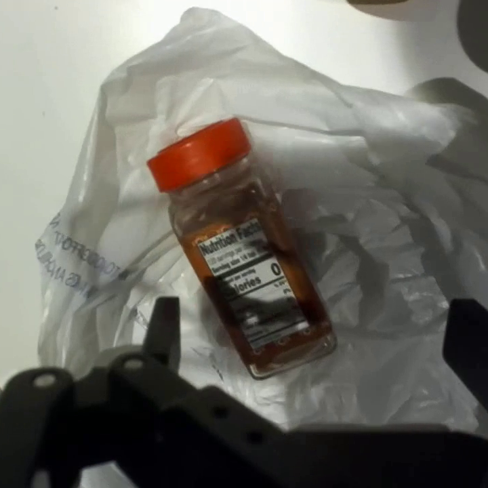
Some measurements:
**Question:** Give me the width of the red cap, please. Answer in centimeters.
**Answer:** 1.6

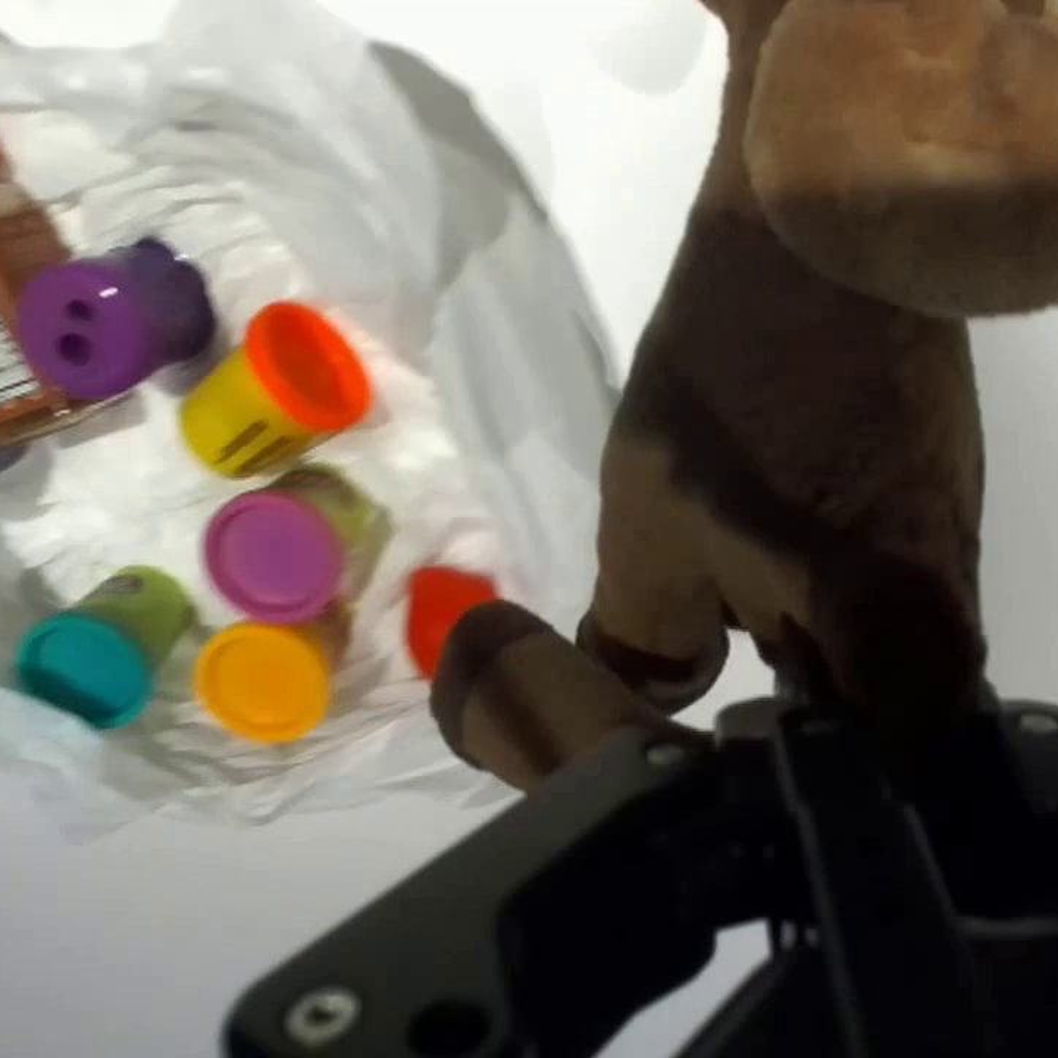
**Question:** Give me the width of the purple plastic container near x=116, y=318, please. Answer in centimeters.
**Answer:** 4.3

